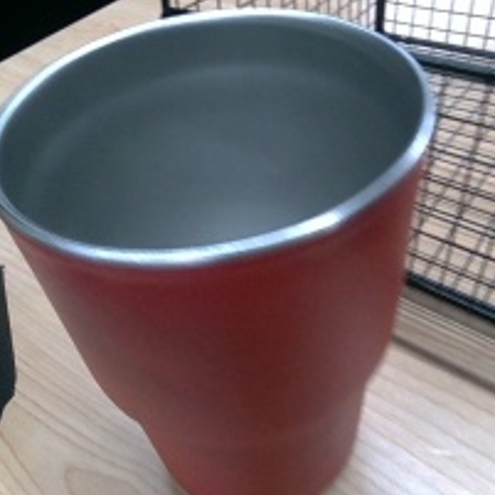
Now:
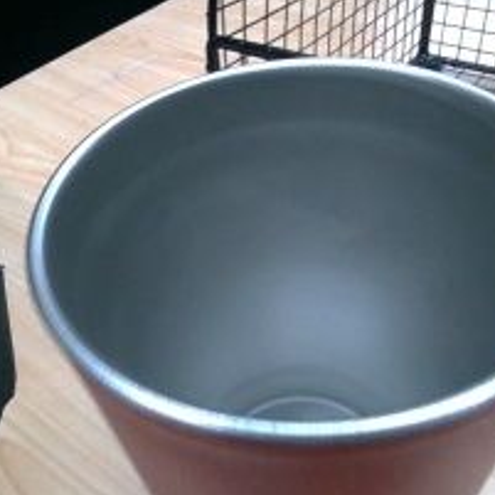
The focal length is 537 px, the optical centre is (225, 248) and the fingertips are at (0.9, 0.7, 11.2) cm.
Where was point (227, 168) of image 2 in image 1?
[164, 108]
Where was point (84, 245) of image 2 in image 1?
[35, 168]
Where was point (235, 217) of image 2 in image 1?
[172, 153]
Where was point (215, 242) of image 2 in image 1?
[156, 175]
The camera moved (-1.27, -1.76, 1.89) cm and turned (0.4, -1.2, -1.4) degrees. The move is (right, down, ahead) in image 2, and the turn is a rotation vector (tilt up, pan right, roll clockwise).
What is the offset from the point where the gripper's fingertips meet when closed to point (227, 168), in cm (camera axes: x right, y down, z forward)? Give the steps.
In image 1: (164, 108)
Lens distortion: small
With the camera's turn undone = (164, 108) rotated by (-0.4, 1.2, 1.4) degrees = (179, 111)
Parallax in y = 111 - 168 = -57 px
Pixels from centre = 111 - 248 = -137 px
Depth = (focal length * move down - pixels from centre * move ahead) / parallax = (537 * (-1.76) - (-137) * 1.89) / (-57) = (-945.12 - (-258.93)) / (-57) = -686.19 / (-57) = 12.0 cm
Right of the camera = (x - centre x) * depth / focal length = (227 - 225) * 12.0 / 537 = 0.0 cm
Down from the camera = (y - centre y) * depth / focal length = (168 - 248) * 12.0 / 537 = -1.8 cm
Offset = (right, down, depth) - fingertips = (0.0, -1.8, 12.0) - (0.9, 0.7, 11.2) = (-0.9, -2.5, 0.8) cm
Between the fingers? no
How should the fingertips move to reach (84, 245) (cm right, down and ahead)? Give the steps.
In image 1: (35, 168)
Lens distortion: small
With the camera's turn undone = (35, 168) rotated by (-0.4, 1.2, 1.4) degrees = (50, 168)
Parallax in y = 168 - 245 = -77 px
Pixels from centre = 168 - 248 = -80 px
Depth = (focal length * move down - pixels from centre * move ahead) / parallax = (537 * (-1.76) - (-80) * 1.89) / (-77) = (-945.12 - (-151.2)) / (-77) = -793.92 / (-77) = 10.3 cm
Right of the camera = (x - centre x) * depth / focal length = (84 - 225) * 10.3 / 537 = -2.7 cm
Down from the camera = (y - centre y) * depth / focal length = (245 - 248) * 10.3 / 537 = -0.1 cm
Offset = (right, down, depth) - fingertips = (-2.7, -0.1, 10.3) - (0.9, 0.7, 11.2) = (-3.6, -0.8, -0.9) cm
Between the fingers? maybe
